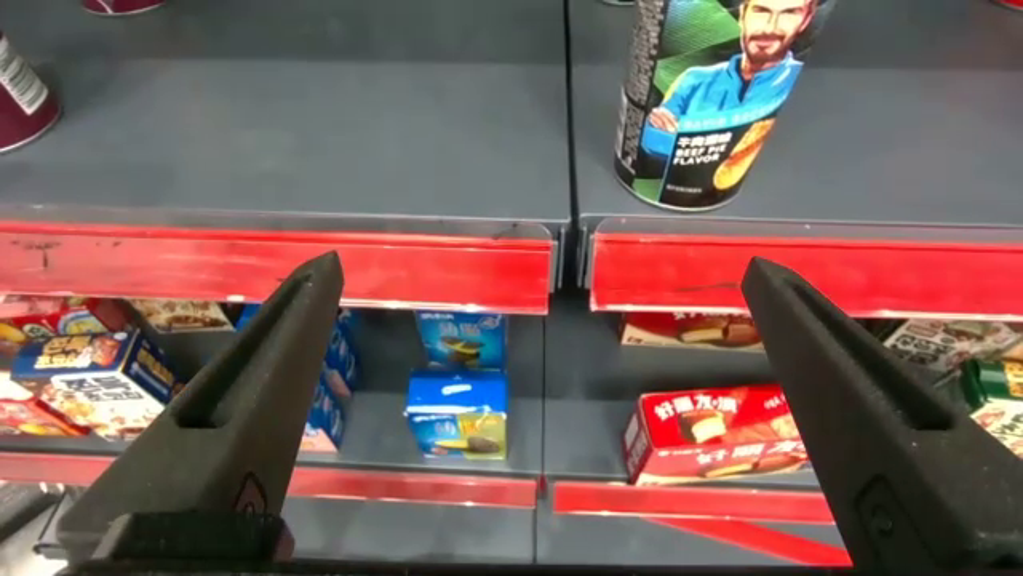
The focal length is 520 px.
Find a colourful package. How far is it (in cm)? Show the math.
Location: (456, 410)
Edges: (405, 414), (505, 416)
Span in pixels = sqrt((505 - 405)^2 + (416 - 414)^2) = 100 px
Physical span ≈ 9.9 cm
Distance = focal length * physical span / span in pixels = 520 * 9.9 / 100 = 51.5 cm
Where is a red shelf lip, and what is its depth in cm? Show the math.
Location: (662, 272)
Edges: (593, 270), (1004, 283)
Span in pixels = sqrt((1004 - 593)^2 + (283 - 270)^2) = 411 px
Physical span ≈ 20.5 cm
Distance = focal length * physical span / span in pixels = 520 * 20.5 / 411 = 25.9 cm
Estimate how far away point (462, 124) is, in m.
0.31
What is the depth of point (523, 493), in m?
0.60
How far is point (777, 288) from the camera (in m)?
0.11
